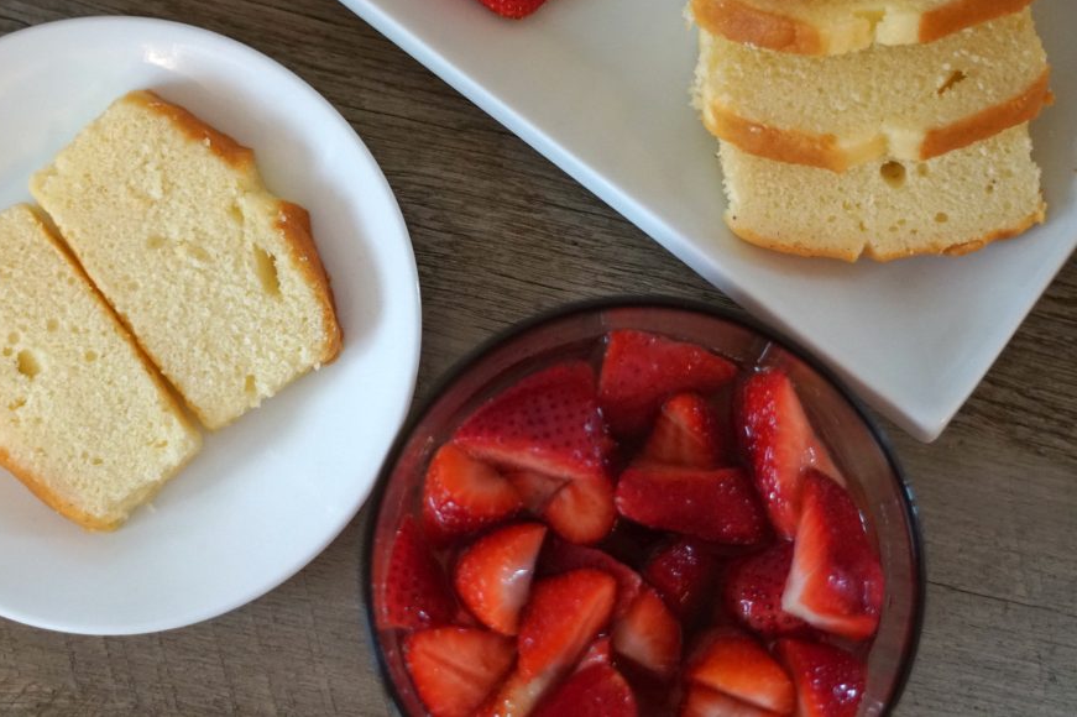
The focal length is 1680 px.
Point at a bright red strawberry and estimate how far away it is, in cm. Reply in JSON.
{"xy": [834, 564], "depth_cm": 43.4}
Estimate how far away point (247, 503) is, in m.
0.496
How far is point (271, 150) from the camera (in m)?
0.497
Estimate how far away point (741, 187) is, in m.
0.476
